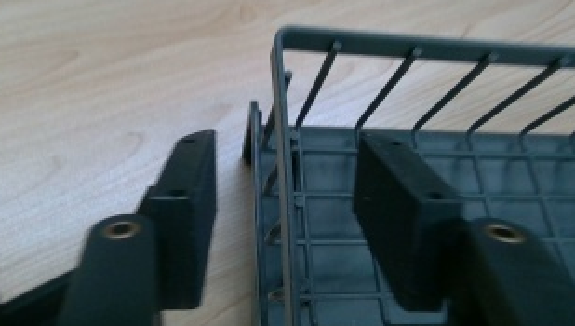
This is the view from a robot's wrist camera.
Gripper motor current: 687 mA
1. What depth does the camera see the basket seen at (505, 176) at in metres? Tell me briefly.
Estimated at 0.233 metres.
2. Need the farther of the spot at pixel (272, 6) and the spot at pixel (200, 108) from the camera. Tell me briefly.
Farther: the spot at pixel (272, 6)
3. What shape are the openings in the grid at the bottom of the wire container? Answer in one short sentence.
The openings are rectangular.
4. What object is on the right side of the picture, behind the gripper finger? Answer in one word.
Basket
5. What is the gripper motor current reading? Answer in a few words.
It is 687 mA.
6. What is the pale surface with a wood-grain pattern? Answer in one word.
Table
